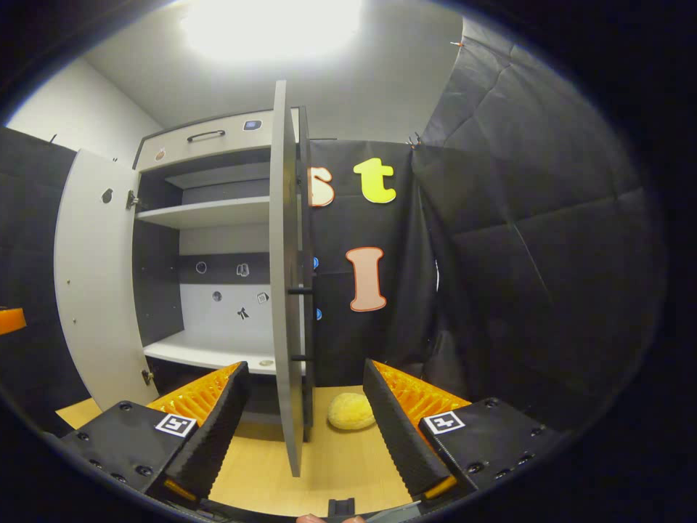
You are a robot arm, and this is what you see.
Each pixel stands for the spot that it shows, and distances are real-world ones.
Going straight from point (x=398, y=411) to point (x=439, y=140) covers 100 cm.
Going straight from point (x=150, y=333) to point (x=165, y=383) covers 21 cm.
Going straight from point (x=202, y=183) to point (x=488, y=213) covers 89 cm.
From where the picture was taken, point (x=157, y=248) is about 54 cm away.
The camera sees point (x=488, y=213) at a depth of 55 cm.
